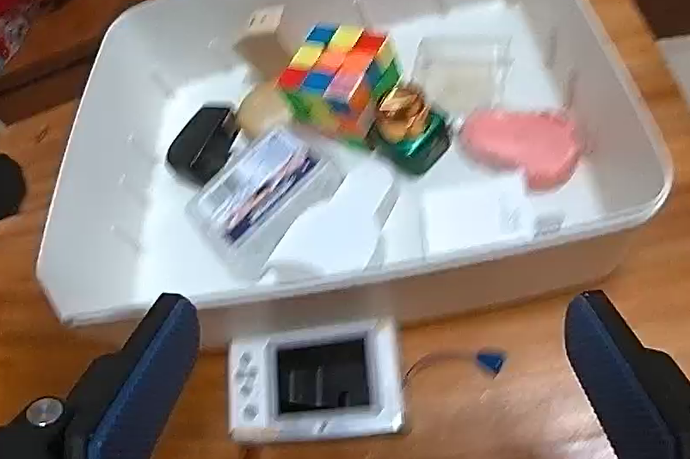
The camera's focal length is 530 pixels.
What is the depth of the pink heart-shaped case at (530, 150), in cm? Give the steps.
Physical size ≈ 7.2 cm
Edges: (458, 149), (583, 152)
Size in pixels = √((583 - 458)² + (152 - 149)²) = 125 px
Depth = focal length × physical size / size in pixels = 530 × 7.2 / 125 = 30.5 cm
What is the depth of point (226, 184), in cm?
30.1
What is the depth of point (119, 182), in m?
0.32
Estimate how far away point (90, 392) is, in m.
0.07
